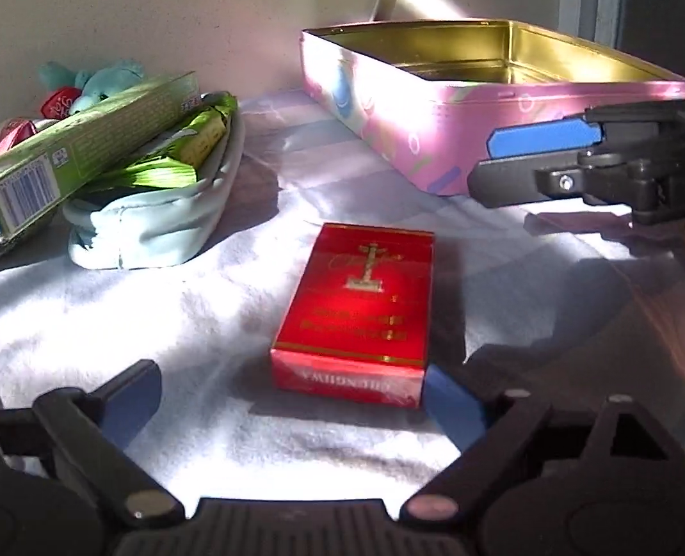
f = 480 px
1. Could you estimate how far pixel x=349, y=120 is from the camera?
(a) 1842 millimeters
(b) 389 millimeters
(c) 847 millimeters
b
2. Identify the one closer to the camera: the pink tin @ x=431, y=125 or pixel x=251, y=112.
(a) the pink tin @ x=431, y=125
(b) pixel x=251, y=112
a
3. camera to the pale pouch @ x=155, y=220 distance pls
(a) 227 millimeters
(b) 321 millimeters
a
